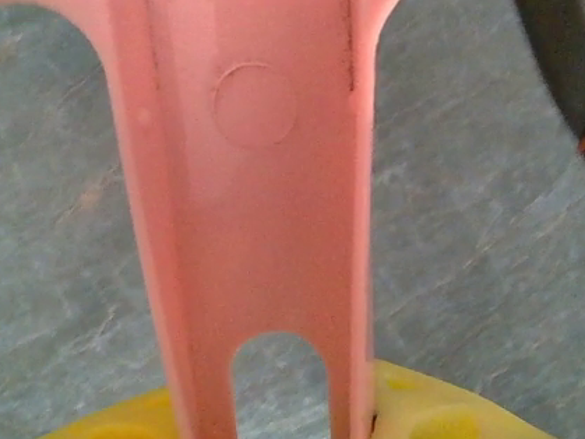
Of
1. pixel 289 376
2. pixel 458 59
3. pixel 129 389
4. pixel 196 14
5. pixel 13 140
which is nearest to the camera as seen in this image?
pixel 196 14

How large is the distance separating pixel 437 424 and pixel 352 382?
0.54 inches

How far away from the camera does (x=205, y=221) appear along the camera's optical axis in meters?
0.068

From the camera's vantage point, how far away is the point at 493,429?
0.069 metres

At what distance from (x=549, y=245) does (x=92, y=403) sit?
353 millimetres

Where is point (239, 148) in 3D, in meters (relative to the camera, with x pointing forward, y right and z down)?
(0.064, -0.006, -0.008)

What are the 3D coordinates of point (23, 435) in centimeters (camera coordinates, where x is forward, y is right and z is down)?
(33.3, -16.4, 13.1)

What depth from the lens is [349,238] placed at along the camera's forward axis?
0.216 feet

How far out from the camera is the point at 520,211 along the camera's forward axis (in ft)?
1.407

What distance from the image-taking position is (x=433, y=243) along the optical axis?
408 mm

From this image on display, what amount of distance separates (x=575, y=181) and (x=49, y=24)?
0.403m

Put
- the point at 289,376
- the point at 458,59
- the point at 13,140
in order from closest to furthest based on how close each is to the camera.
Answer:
the point at 13,140 < the point at 289,376 < the point at 458,59

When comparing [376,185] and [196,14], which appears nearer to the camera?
[196,14]

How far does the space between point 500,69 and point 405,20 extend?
3.39 inches

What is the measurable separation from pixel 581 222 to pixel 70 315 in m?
0.388

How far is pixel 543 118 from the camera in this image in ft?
1.416

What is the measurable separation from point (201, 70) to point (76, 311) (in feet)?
1.027

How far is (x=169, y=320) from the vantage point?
0.224 feet

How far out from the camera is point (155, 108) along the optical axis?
6.1 cm

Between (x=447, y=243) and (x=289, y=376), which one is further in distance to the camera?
(x=447, y=243)

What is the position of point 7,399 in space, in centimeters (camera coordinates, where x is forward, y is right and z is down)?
(33.0, -17.2, 10.8)

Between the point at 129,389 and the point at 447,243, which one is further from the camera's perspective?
the point at 447,243

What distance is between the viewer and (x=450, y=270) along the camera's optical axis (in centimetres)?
41.3
